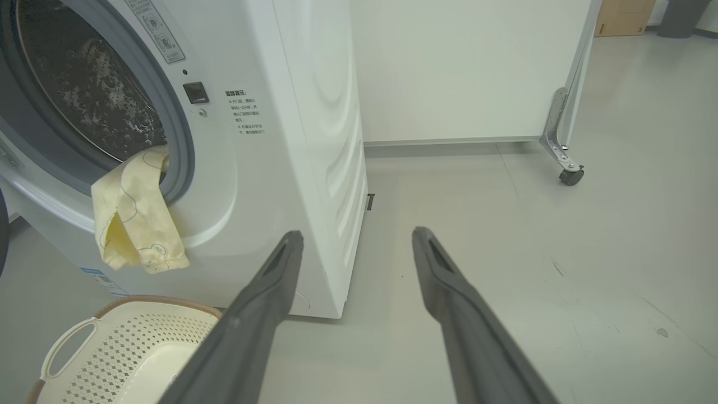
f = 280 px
Looking through the camera, the spot at pixel (x=173, y=267) is about 17.5 inches away.
Of the spot at pixel (x=454, y=205) and the spot at pixel (x=84, y=325), the camera is farther from the spot at pixel (x=454, y=205).
The spot at pixel (x=226, y=86) sits 10.2 inches from the camera.
When the spot at pixel (x=565, y=386) and the spot at pixel (x=584, y=46) are compared by distance to the camera, the closer is the spot at pixel (x=565, y=386).
